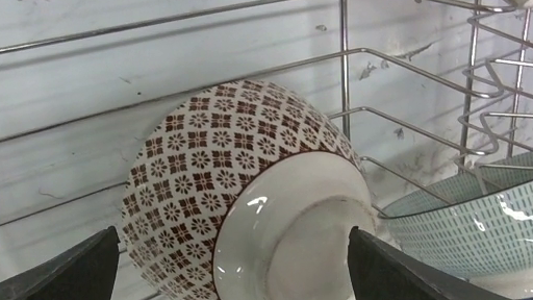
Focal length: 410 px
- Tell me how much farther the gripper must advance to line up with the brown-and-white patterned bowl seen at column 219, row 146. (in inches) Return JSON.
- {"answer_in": 1.1}
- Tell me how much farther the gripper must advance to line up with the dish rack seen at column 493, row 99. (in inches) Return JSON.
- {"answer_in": 7.2}
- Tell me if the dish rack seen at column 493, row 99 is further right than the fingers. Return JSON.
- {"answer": true}
